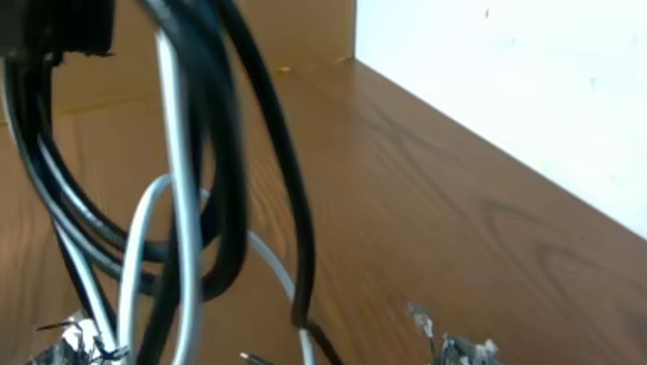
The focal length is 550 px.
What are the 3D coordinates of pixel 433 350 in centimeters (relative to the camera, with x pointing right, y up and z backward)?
(9.1, -14.3, -47.8)

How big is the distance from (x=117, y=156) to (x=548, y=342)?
23.07 inches

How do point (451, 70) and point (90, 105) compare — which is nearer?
point (451, 70)

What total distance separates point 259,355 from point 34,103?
1.256ft

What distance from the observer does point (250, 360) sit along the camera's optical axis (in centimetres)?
46.0

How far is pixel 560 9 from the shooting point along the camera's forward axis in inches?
25.29

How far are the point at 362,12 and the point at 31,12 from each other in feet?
3.224

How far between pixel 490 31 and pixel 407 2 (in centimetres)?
19.6

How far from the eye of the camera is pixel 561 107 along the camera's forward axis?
0.671m

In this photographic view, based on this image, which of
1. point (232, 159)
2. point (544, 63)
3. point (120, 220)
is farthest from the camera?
point (544, 63)

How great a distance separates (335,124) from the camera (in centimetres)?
85.2

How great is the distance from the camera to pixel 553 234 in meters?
0.619

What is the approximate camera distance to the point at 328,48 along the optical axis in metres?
1.066

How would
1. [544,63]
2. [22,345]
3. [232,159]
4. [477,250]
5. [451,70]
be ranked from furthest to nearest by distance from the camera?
[451,70] → [544,63] → [477,250] → [22,345] → [232,159]

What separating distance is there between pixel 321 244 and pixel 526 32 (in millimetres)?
356

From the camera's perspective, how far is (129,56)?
895mm

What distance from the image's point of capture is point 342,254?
1.919ft

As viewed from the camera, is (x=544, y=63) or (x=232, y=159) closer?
(x=232, y=159)

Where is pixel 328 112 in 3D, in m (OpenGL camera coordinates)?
(0.005, 0.112, -0.889)

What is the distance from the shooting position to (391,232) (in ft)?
2.036

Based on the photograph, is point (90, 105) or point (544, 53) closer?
point (544, 53)

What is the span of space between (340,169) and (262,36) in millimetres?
390

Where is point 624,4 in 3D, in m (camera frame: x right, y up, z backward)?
(0.287, 0.172, -0.576)
